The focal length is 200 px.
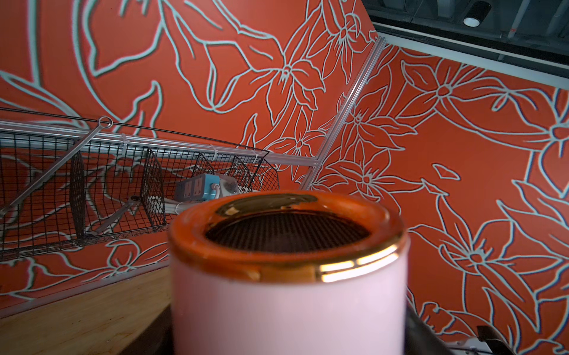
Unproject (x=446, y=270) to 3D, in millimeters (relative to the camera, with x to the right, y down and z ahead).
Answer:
(534, 313, 674)

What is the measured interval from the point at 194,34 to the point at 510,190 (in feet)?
2.991

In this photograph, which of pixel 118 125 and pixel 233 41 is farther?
pixel 233 41

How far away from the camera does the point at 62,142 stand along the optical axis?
13.45 inches

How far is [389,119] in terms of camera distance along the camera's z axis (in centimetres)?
79.2

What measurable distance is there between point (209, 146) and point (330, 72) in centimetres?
49.0

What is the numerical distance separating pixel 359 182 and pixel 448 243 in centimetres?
34.9

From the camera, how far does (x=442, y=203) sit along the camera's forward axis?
682 mm

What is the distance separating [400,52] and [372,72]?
113 mm

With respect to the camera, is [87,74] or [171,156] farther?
[171,156]

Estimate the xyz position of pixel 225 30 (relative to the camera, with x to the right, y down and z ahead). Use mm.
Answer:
(-134, -283, 425)

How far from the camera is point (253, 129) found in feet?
2.036

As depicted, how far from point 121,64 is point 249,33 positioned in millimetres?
264

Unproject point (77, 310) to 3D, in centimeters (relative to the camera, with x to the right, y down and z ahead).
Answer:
(-48.8, 30.0, 46.1)

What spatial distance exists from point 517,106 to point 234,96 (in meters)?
0.809

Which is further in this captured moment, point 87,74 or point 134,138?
point 134,138

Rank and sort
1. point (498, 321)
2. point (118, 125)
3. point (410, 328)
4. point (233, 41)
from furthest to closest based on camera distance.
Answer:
point (498, 321) > point (233, 41) > point (118, 125) > point (410, 328)

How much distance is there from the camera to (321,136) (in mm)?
910

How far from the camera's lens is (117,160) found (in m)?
0.416

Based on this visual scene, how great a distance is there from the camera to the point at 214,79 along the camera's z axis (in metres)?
0.465

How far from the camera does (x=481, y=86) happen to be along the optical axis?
0.626 meters

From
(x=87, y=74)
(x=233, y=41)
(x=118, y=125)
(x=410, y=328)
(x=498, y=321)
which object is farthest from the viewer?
(x=498, y=321)

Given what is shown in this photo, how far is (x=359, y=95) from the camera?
0.868 meters
